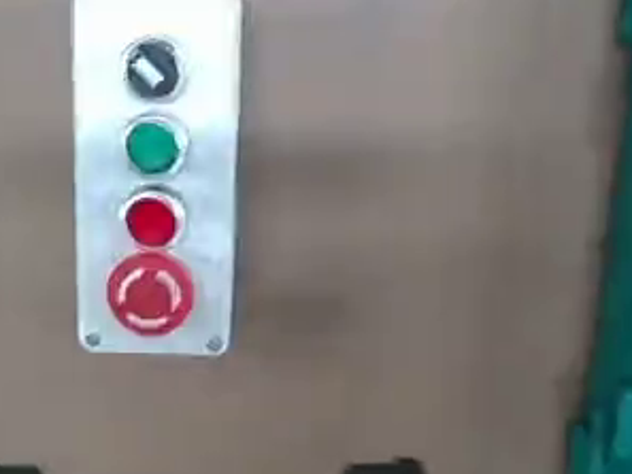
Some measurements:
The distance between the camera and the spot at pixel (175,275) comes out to 36.5 cm.
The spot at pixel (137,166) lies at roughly 35.6 cm from the camera.
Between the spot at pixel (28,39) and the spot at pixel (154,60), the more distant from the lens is the spot at pixel (28,39).
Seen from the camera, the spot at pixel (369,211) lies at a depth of 44.6 cm.
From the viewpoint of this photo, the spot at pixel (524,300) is 46.6 cm away.
